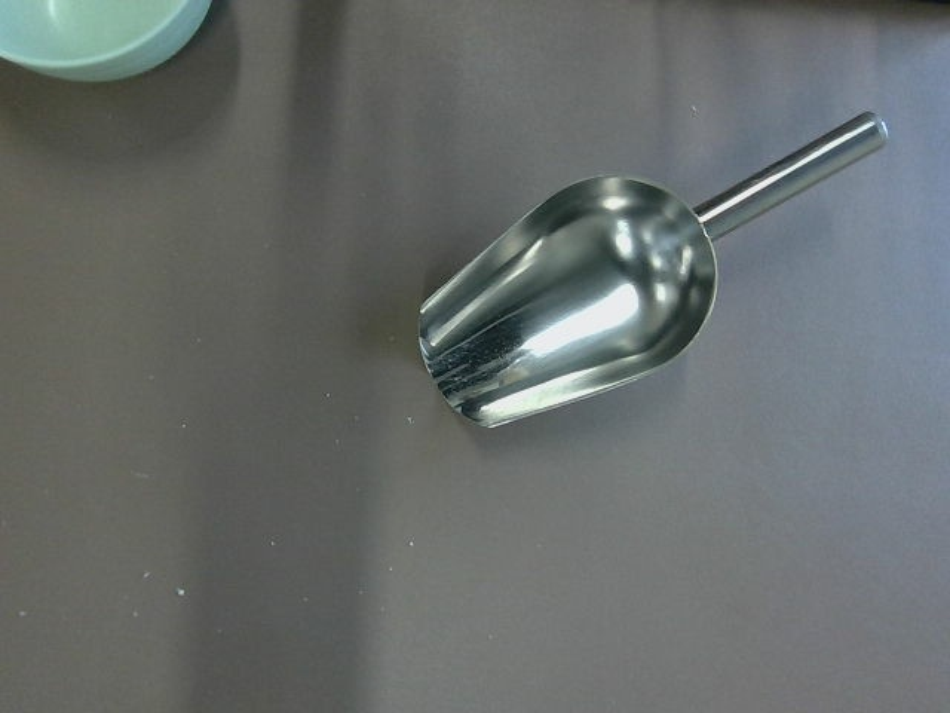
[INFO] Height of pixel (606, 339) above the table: 0.023 m
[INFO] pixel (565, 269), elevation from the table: 0.027 m
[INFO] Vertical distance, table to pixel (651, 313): 0.027 m
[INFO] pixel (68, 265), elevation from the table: 0.000 m
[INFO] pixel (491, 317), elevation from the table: 0.021 m
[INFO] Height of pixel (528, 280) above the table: 0.026 m
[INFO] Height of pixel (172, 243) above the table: 0.000 m
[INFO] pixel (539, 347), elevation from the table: 0.020 m
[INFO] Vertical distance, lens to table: 0.357 m
